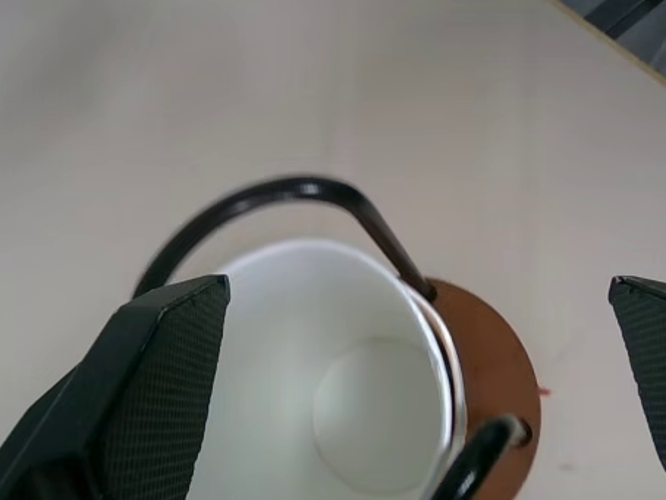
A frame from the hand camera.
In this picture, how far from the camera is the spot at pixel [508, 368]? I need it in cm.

It's roughly 21.8 cm from the lens.

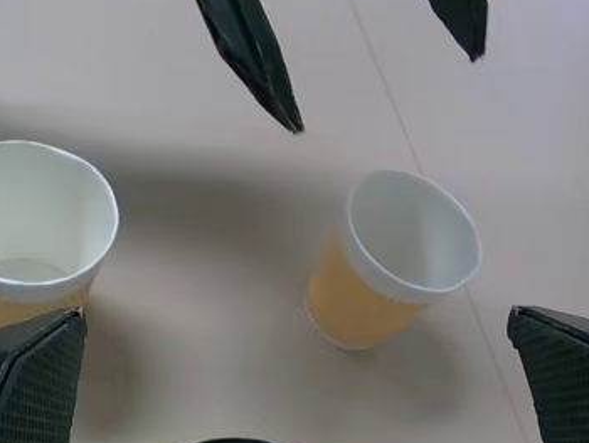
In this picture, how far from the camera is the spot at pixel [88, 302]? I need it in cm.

It's roughly 33.7 cm from the lens.

